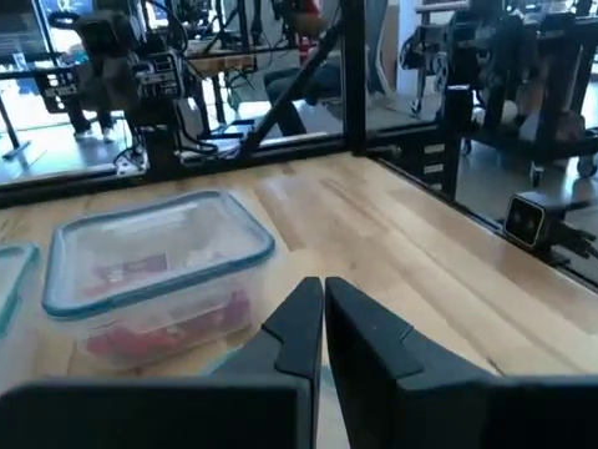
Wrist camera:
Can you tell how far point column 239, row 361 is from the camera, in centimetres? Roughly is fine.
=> 6
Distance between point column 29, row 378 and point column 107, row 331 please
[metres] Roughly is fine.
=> 0.08
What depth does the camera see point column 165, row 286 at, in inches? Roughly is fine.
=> 11
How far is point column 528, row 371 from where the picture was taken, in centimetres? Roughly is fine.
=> 28
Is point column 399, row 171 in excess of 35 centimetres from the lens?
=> yep
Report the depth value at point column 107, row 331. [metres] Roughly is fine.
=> 0.28
